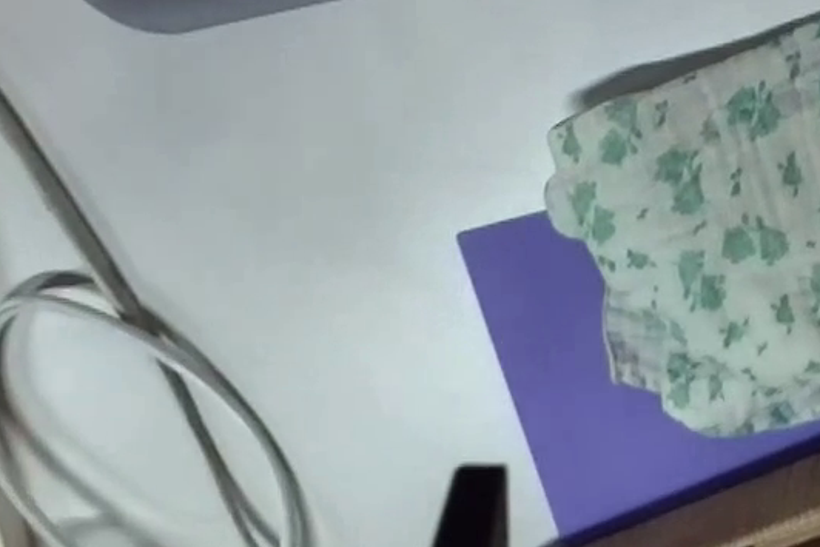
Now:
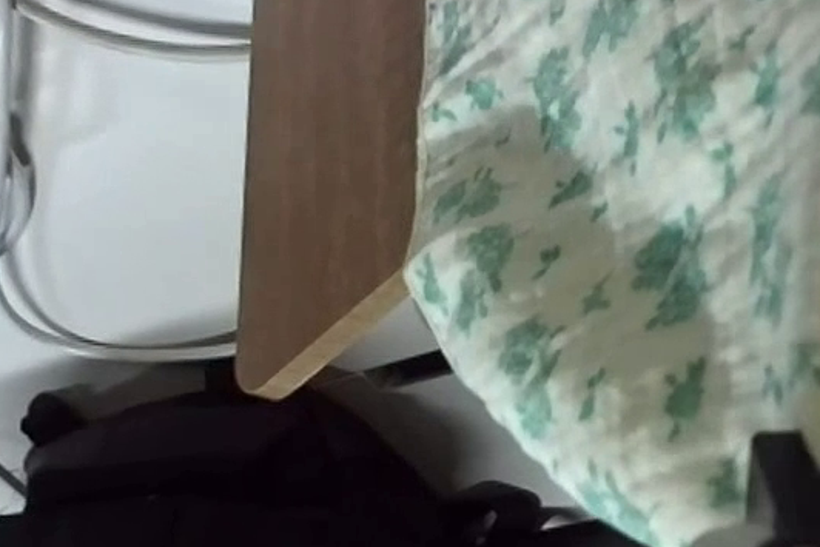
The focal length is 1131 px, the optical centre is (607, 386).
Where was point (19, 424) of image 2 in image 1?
out of view
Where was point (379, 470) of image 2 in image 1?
out of view
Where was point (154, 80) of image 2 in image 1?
out of view
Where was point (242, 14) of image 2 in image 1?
out of view
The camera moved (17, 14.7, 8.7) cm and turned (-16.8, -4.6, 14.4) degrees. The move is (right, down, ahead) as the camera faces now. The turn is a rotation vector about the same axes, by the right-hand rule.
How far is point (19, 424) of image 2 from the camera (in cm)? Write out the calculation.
Match in image 1: out of view, so can't triangulate
Estimated depth: about 80.0 cm
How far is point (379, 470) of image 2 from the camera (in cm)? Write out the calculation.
Match in image 1: out of view, so can't triangulate
Estimated depth: about 71.6 cm
